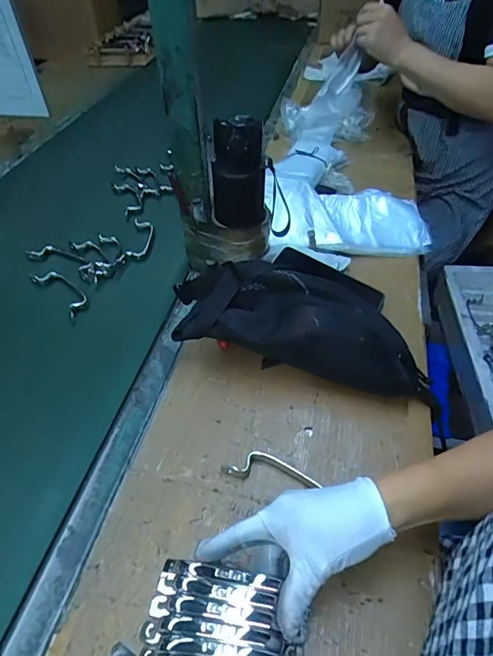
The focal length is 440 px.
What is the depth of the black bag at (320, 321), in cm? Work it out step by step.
Endpoints: (171, 334), (438, 407)
Physical span: about 34.6 cm
Apparent span = sqrt((438 - 171)^2 + (407 - 334)^2) = 277 px
Depth = focal length * physical span / apparent span = 440 * 34.6 / 277 = 55.0 cm
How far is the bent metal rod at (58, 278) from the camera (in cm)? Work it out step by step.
Endpoints: (30, 275), (75, 318)
Physical span: about 9.4 cm
Apparent span = sqrt((75 - 30)^2 + (318 - 275)^2) = 62 px
Depth = focal length * physical span / apparent span = 440 * 9.4 / 62 = 66.7 cm
